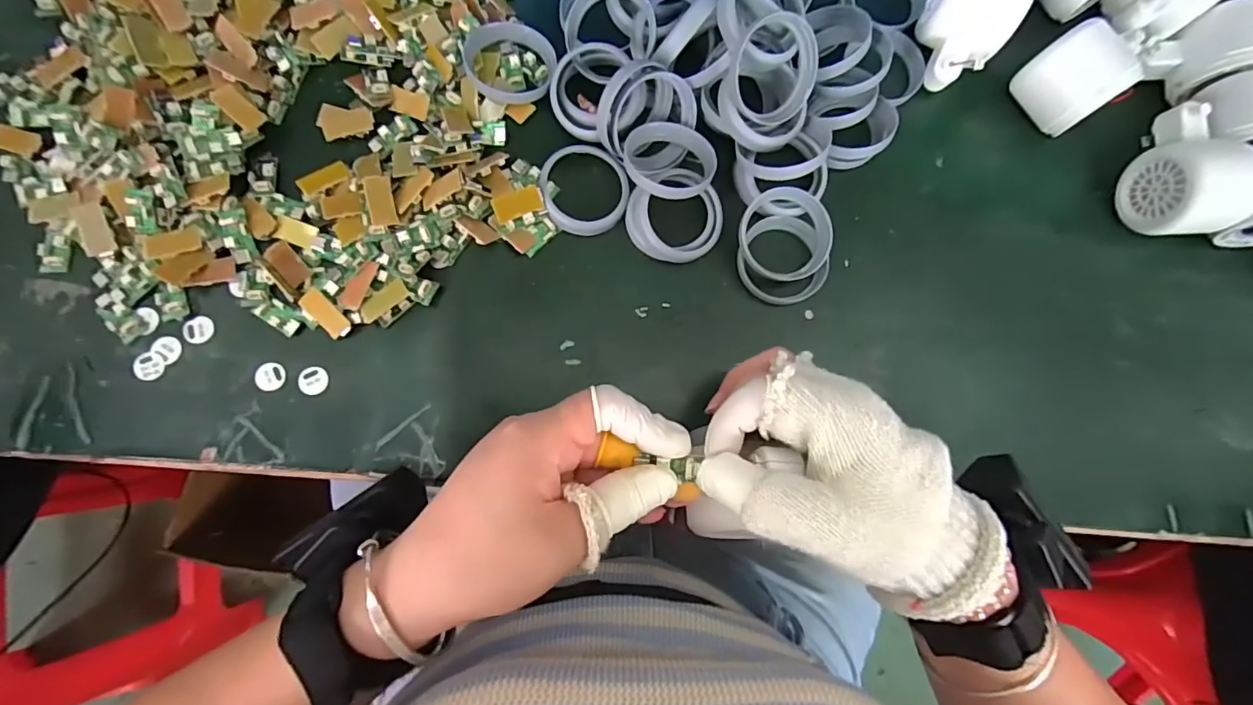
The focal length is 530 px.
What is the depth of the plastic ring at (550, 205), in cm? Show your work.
Opposite edges: (583, 145), (583, 236)
Real size ≈ 6.0 cm
Apparent size = 236 - 145 = 91 px
Distance from the camera = focal length × real size / apparent size = 530 × 6.0 / 91 = 34.9 cm
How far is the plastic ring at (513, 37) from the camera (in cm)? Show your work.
Opposite edges: (463, 63), (557, 63)
Real size ≈ 6.2 cm
Apparent size = 557 - 463 = 94 px
Distance from the camera = focal length × real size / apparent size = 530 × 6.2 / 94 = 35.0 cm
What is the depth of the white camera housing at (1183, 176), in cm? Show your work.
Opposite edges: (1115, 186), (1252, 186)
Real size ≈ 9.2 cm
Apparent size = 1252 - 1115 = 137 px
Distance from the camera = focal length × real size / apparent size = 530 × 9.2 / 137 = 35.6 cm
